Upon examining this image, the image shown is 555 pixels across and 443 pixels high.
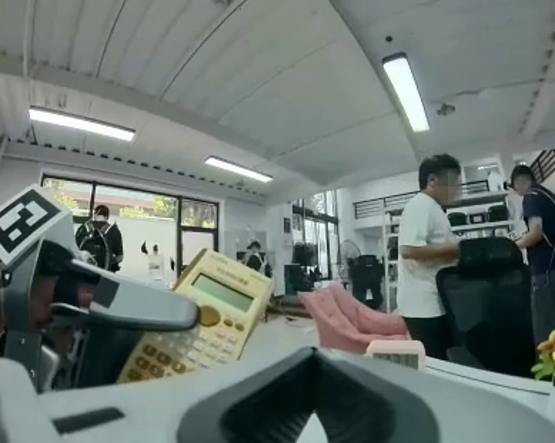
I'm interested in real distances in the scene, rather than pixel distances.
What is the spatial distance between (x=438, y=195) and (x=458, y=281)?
523 mm

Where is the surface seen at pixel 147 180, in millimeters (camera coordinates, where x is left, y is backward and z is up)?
(2463, -3924, 810)

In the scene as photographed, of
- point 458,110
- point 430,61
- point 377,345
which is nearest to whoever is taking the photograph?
point 377,345

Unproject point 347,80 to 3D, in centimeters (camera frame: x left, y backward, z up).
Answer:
(-65.7, -196.3, 147.3)

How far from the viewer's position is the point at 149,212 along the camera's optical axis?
4.09 meters

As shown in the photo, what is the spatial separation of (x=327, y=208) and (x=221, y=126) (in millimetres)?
3059

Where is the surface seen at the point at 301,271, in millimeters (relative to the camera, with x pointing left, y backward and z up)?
(-533, -4794, -1136)

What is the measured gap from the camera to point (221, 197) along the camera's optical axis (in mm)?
4903

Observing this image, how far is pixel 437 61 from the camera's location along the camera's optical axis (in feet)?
5.00

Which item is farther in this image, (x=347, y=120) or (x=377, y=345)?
(x=347, y=120)

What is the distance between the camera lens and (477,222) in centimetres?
227.4

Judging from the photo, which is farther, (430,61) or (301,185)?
(301,185)

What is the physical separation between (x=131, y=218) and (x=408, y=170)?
17.056 ft

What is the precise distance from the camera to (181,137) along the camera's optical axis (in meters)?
2.98

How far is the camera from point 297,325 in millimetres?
3402

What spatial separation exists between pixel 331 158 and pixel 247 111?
5.544 ft

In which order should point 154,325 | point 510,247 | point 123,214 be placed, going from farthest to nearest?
point 123,214 → point 510,247 → point 154,325

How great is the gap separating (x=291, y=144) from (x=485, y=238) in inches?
115.71

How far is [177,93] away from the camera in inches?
87.00

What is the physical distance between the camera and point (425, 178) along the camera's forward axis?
1.07m

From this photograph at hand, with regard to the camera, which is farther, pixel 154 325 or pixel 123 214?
pixel 123 214

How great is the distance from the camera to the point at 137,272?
12.450 feet

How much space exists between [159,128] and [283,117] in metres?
1.66
